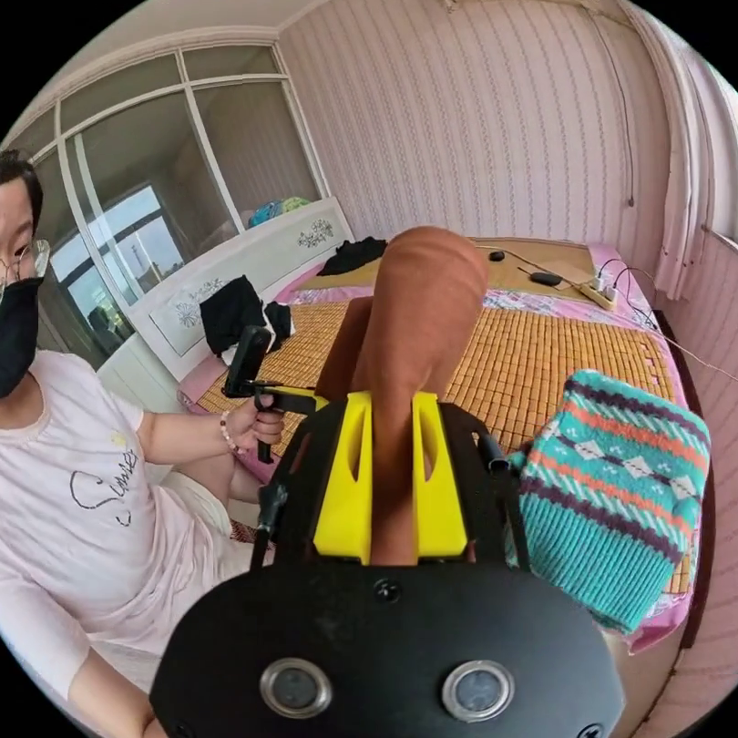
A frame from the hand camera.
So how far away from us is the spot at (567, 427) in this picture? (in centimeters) 26.4 cm.
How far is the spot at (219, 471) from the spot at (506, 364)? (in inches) Somewhere around 35.0 in.
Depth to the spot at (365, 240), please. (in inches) Its depth is about 76.9 in.
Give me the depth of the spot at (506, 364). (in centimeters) About 64.4 cm.
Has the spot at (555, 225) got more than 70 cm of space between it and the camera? Yes
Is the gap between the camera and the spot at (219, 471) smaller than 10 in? No
